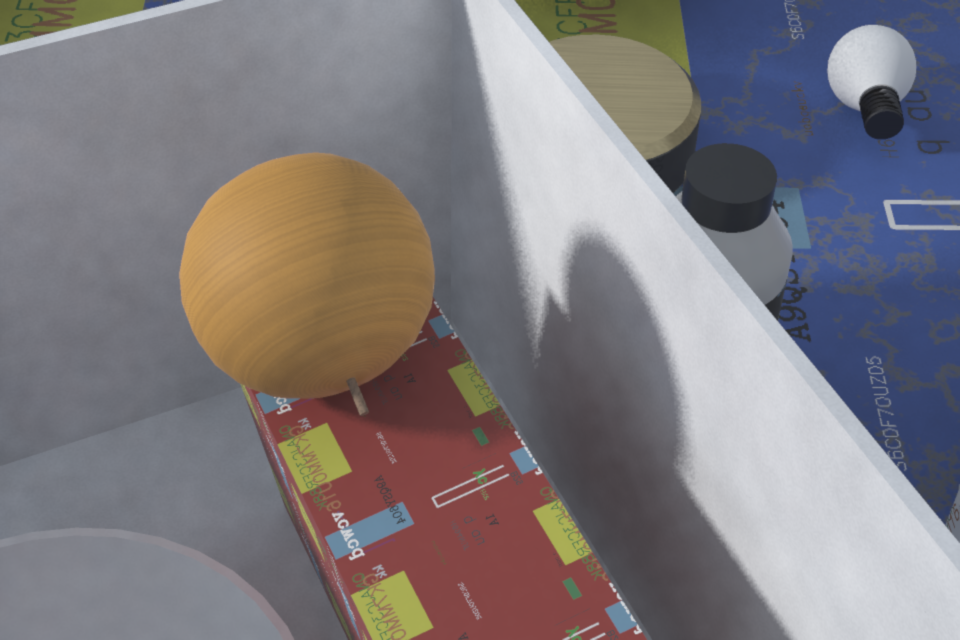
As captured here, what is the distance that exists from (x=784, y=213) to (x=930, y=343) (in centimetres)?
8.6

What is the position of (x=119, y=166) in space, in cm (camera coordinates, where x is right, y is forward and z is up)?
(-11.1, 48.5, 4.7)

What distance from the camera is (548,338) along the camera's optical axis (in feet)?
1.673

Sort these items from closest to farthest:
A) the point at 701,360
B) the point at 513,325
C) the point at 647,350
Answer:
1. the point at 701,360
2. the point at 647,350
3. the point at 513,325

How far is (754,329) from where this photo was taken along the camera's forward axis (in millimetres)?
376

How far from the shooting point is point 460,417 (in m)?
0.432

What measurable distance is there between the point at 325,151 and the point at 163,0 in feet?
0.886

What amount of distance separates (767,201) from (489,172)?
9.1cm

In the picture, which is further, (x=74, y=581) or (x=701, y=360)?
(x=74, y=581)

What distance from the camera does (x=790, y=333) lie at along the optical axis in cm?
60.5

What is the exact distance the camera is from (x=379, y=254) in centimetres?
39.9

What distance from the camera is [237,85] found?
19.03 inches

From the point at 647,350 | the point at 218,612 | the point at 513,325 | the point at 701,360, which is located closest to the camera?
the point at 701,360

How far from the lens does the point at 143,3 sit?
2.451 feet

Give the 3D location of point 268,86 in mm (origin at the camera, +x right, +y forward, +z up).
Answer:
(-66, 489, 73)

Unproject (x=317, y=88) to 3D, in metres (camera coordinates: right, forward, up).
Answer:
(-0.052, 0.498, 0.073)

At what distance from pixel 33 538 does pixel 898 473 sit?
272mm

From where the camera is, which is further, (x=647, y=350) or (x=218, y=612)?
(x=218, y=612)

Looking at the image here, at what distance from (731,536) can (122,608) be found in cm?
19.4

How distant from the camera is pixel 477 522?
0.409m

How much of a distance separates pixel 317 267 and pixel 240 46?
0.368 feet

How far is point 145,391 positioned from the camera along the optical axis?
0.557 metres
